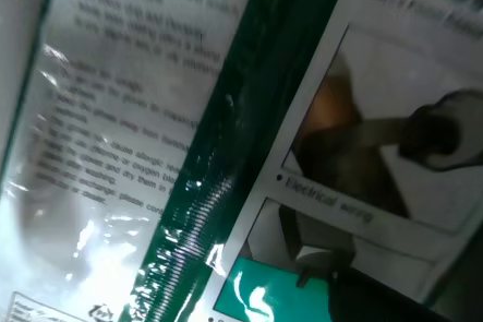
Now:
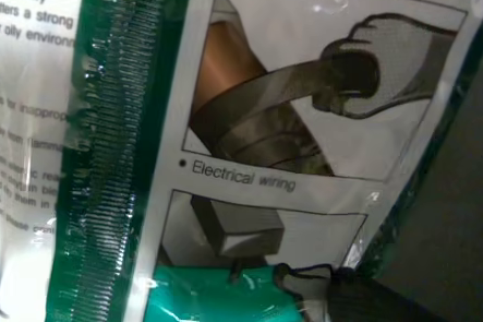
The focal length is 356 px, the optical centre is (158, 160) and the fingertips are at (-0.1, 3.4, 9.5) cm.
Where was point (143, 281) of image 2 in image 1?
[224, 267]
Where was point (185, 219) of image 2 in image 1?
[271, 224]
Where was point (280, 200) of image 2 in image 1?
[356, 227]
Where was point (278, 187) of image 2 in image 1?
[357, 215]
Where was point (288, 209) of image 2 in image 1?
[362, 237]
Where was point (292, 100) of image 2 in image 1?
[382, 146]
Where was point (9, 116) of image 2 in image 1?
[148, 117]
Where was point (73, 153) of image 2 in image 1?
[195, 154]
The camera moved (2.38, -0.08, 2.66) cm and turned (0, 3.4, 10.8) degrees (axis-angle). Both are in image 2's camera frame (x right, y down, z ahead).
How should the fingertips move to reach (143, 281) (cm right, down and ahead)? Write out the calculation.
Match in image 1: (224, 267)
Lens distortion: small
Corrected for the turn = (224, 267) rotated by (0, -3.4, -10.8) degrees = (221, 254)
Disparity in x = 221 - 143 = 78 px
Pixels from centre = 221 - 158 = 63 px
Depth = (focal length × move right - pixels from centre × move ahead) / disparity = (356 × 2.38 - 63 × 2.66) / 78 = (847.28 - 167.58) / 78 = 679.7 / 78 = 8.7 cm
Right of the camera = (x - centre x) × depth / focal length = (143 - 158) × 8.7 / 356 = -0.4 cm
Down from the camera = (y - centre y) × depth / focal length = (281 - 160) × 8.7 / 356 = 3.0 cm
Offset = (right, down, depth) - fingertips = (-0.4, 3.0, 8.7) - (-0.1, 3.4, 9.5) = (-0.3, -0.4, -0.8) cm
If I closed now, would that point be between the fingertips? yes
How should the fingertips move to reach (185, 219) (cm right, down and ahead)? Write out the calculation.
Match in image 1: (271, 224)
Lens distortion: small
Corrected for the turn = (271, 224) rotated by (0, -3.4, -10.8) degrees = (258, 203)
Disparity in x = 258 - 185 = 73 px
Pixels from centre = 258 - 158 = 100 px
Depth = (focal length × move right - pixels from centre × move ahead) / disparity = (356 × 2.38 - 100 × 2.66) / 73 = (847.28 - 266) / 73 = 581.28 / 73 = 8.0 cm
Right of the camera = (x - centre x) × depth / focal length = (185 - 158) × 8.0 / 356 = 0.6 cm
Down from the camera = (y - centre y) × depth / focal length = (219 - 160) × 8.0 / 356 = 1.3 cm
Offset = (right, down, depth) - fingertips = (0.6, 1.3, 8.0) - (-0.1, 3.4, 9.5) = (0.7, -2.1, -1.5) cm
If I closed now, would that point be between the fingertips? no
